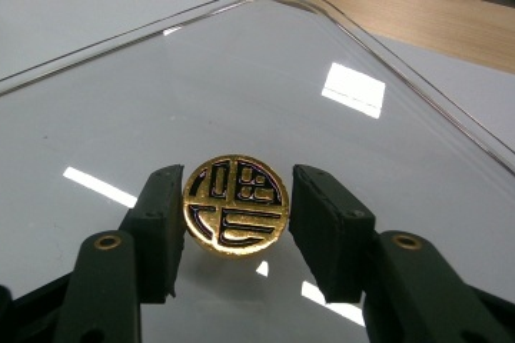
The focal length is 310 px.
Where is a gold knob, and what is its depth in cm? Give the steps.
Pixel: (236, 206)
Edges: (183, 205), (288, 205)
Apparent span = 288 - 183 = 105 px
Actual span: about 3.0 cm
Distance from the camera = focal length * actual span / apparent span = 310 * 3.0 / 105 = 8.9 cm
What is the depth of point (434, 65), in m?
0.169
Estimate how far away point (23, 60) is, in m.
0.178
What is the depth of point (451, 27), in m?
0.209
